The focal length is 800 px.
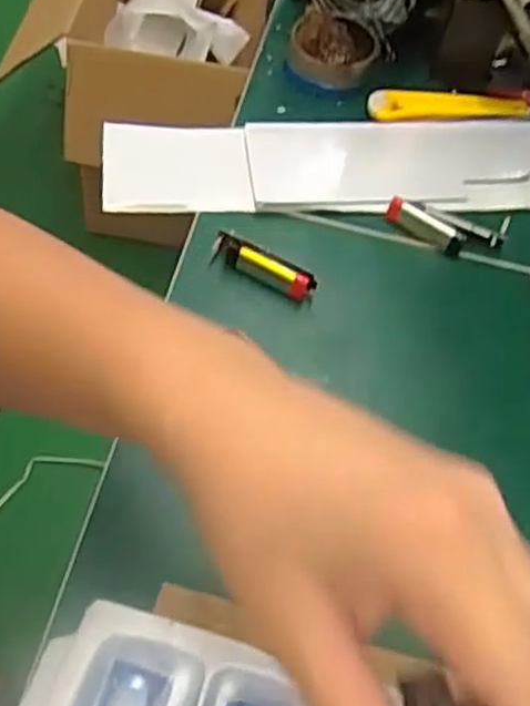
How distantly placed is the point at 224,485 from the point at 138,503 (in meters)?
0.78

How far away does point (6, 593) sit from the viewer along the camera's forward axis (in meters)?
1.18

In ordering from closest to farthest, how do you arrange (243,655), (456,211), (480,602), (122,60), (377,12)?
(480,602) → (243,655) → (456,211) → (377,12) → (122,60)

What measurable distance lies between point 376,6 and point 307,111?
0.374 feet

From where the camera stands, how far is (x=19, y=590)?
1178 millimetres

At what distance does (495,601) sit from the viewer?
20.3 cm

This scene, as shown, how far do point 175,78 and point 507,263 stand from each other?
73.1 cm

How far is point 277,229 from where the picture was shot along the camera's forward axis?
52.2cm

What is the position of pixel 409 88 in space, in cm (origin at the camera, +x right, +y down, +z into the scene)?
(10.9, -20.2, 60.3)

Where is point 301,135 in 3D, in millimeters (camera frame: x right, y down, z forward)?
(25, -156, 566)

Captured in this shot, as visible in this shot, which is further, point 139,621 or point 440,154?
point 440,154

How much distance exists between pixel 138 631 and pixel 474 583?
17.7 centimetres

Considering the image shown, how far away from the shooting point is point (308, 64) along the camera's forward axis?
585 millimetres

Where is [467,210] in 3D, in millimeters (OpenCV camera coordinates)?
(138, -99, 549)

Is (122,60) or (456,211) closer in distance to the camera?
(456,211)

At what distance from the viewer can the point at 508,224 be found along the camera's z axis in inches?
21.34

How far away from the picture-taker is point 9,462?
1.23m

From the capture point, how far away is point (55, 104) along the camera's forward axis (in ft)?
5.91

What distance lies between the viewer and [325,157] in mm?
559

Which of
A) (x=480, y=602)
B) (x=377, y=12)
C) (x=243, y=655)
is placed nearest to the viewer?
(x=480, y=602)

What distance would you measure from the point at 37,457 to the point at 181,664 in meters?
0.96

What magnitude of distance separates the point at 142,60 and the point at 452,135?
2.191 feet
